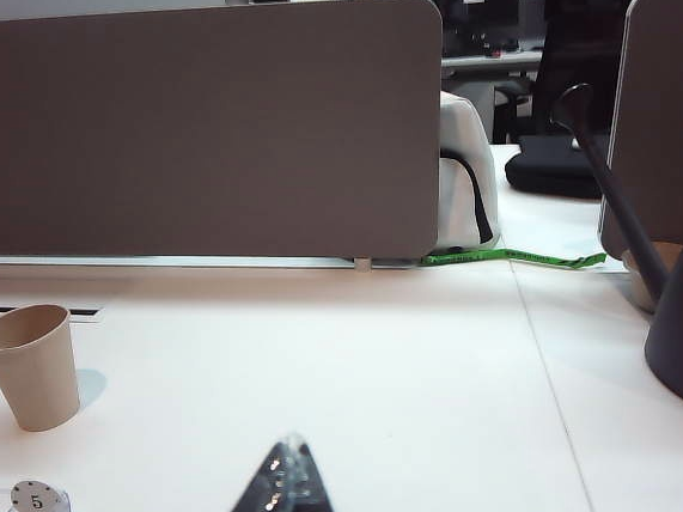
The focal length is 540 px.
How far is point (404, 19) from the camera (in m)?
0.607
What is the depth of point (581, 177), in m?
0.948
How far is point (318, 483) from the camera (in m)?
0.407
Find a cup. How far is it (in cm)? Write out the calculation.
Position in the image: (29, 365)
Opposite edges: (13, 310), (68, 419)
Apparent span = √((68 - 13)² + (419 - 310)²) = 122 px
Actual span ≈ 11.1 cm
Depth = focal length · actual span / apparent span = 540 · 11.1 / 122 = 49.1 cm
